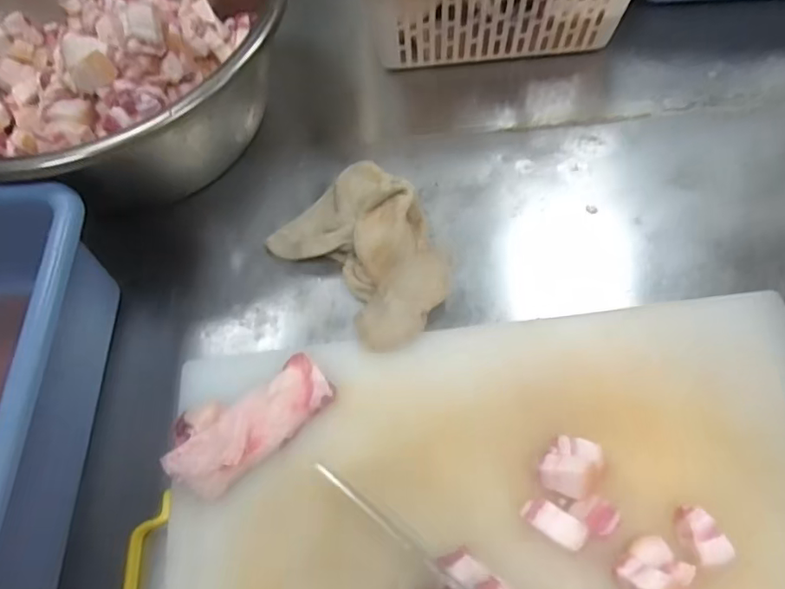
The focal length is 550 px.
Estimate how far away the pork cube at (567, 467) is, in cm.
42.7
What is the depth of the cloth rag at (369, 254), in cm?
54.3
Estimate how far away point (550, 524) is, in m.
0.399
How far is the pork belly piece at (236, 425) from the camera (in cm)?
46.2
